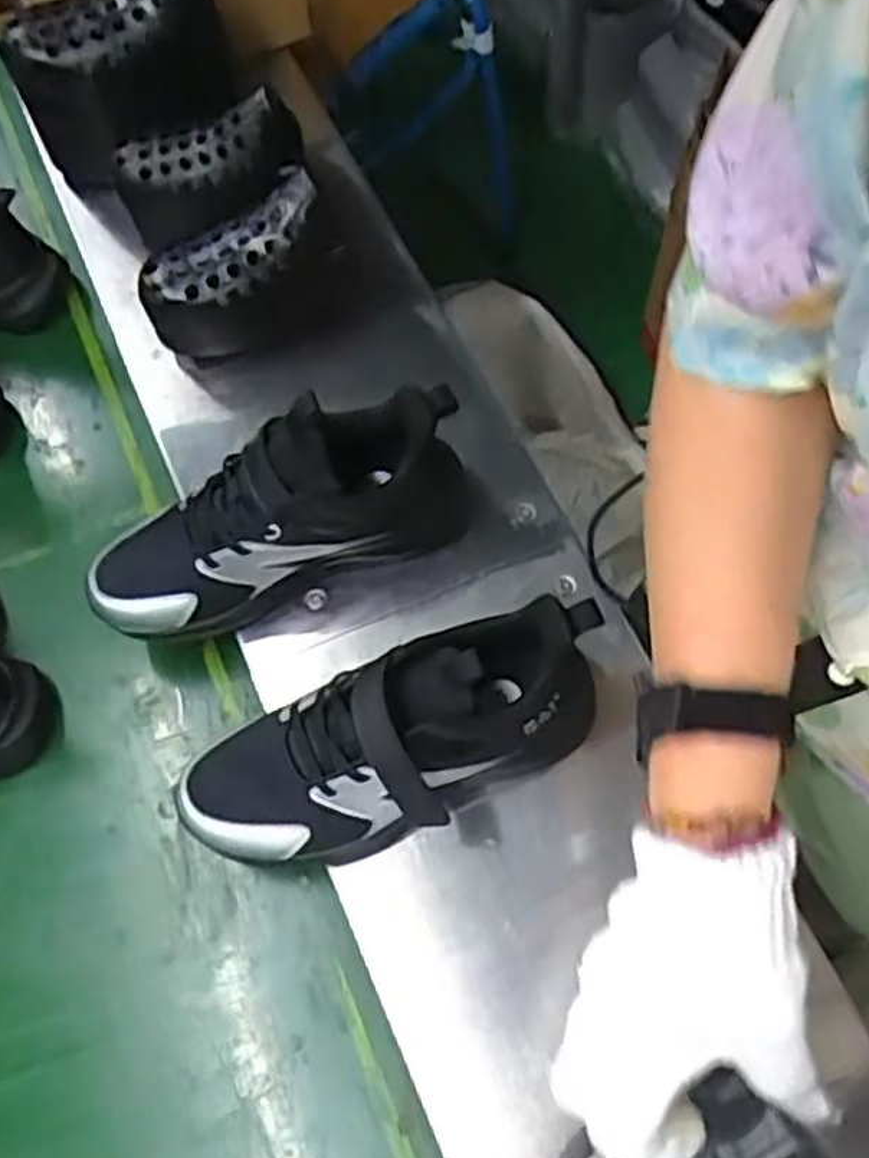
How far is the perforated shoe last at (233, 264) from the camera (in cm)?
69.7
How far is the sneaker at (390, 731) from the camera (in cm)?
54.5
